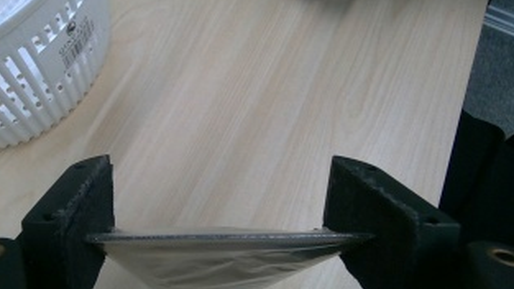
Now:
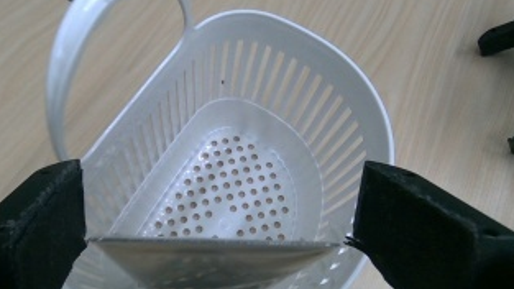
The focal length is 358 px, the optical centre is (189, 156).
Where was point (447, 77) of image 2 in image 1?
out of view
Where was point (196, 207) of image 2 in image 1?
hidden
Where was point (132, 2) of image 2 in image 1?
out of view
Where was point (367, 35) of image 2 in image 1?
out of view
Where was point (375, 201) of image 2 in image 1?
on the gripper
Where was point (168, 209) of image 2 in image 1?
out of view
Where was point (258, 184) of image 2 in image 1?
hidden
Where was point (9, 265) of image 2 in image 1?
on the gripper
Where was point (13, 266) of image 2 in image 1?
on the gripper
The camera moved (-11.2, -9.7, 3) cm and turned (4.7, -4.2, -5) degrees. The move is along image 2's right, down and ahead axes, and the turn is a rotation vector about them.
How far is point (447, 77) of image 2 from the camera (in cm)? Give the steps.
In image 1: out of view, so can't triangulate
Depth ≈ 29.4 cm
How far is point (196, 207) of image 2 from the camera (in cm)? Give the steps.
In image 1: hidden, so can't triangulate
Depth ≈ 24.0 cm
